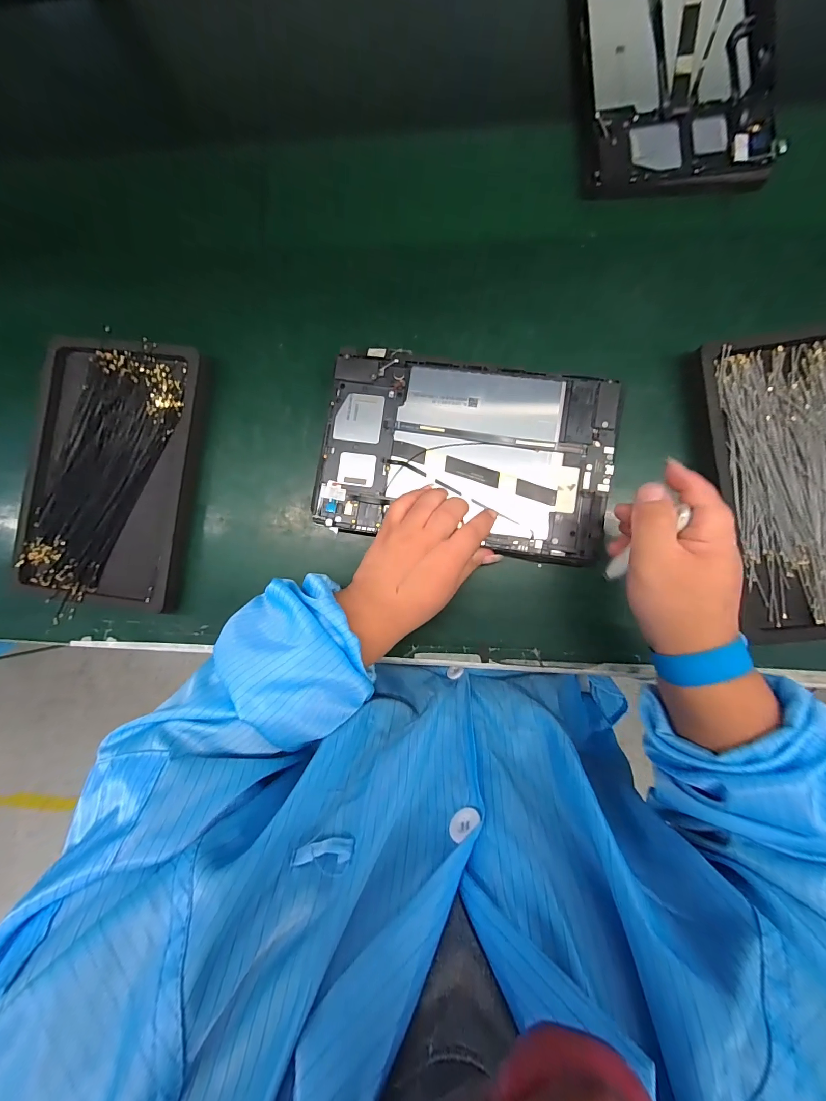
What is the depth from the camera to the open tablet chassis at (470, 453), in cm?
32.3
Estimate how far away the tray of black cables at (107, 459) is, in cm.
36.8
